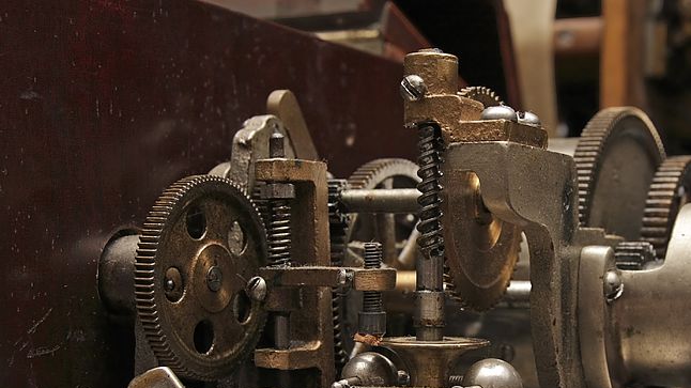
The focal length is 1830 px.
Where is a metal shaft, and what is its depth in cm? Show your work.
Position in the image: (381, 201)
Opposite edges: (340, 200), (417, 201)
Size in pixels = √((417 − 340)² + (201 − 200)²) = 77 px
Physical size ≈ 2.1 cm
Depth = focal length × physical size ÷ size in pixels = 1830 × 2.1 ÷ 77 = 49.9 cm
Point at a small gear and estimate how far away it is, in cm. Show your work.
Position in the image: (200, 276)
Opposite edges: (196, 378), (204, 175)
Size in pixels = √((204 − 196)² + (378 − 175)²) = 203 px
Physical size ≈ 5.2 cm
Depth = focal length × physical size ÷ size in pixels = 1830 × 5.2 ÷ 203 = 46.9 cm
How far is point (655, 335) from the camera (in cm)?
49.5
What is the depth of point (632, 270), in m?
0.502
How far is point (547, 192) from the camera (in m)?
0.470
